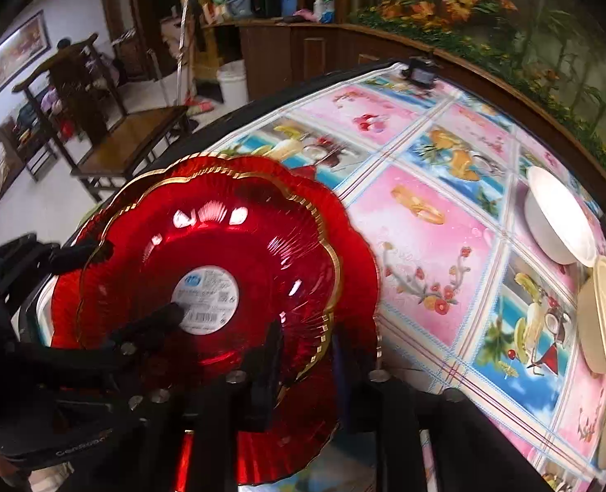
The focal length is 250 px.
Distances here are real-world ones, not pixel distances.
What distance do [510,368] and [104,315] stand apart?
0.305 metres

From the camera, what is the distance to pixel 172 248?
167mm

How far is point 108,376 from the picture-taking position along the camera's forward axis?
6.8 cm

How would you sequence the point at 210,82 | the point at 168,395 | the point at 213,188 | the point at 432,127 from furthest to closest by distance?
the point at 210,82 > the point at 432,127 > the point at 213,188 > the point at 168,395

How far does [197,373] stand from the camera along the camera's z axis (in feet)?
0.399

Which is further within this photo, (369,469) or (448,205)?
(448,205)

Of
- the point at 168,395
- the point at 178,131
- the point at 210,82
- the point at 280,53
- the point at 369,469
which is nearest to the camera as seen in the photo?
the point at 168,395

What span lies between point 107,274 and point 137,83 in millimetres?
4050

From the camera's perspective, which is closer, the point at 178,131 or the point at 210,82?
the point at 178,131

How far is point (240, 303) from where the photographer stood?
143mm

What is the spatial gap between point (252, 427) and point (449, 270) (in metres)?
0.178

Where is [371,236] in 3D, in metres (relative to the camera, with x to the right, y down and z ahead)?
(0.053, -0.007, 0.190)

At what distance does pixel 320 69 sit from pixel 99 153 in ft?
3.970

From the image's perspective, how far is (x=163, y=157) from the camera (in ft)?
0.799

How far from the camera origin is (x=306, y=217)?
0.144 meters

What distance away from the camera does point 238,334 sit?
134mm

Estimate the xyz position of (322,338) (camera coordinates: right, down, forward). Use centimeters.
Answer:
(0.9, 4.2, 10.9)

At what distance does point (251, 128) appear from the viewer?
27.0cm

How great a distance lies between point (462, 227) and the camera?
0.197m

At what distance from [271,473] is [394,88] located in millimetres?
495

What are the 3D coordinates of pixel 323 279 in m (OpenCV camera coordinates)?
(0.011, 0.017, 0.129)

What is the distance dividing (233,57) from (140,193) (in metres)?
2.053

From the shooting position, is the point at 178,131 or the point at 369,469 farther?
the point at 178,131
